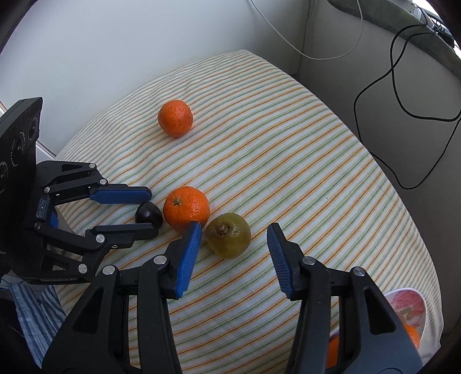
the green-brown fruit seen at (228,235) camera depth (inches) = 4.6
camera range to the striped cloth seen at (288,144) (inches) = 6.6
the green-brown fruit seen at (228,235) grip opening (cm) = 3.2
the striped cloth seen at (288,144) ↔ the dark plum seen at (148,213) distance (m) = 0.145
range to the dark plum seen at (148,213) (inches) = 5.4
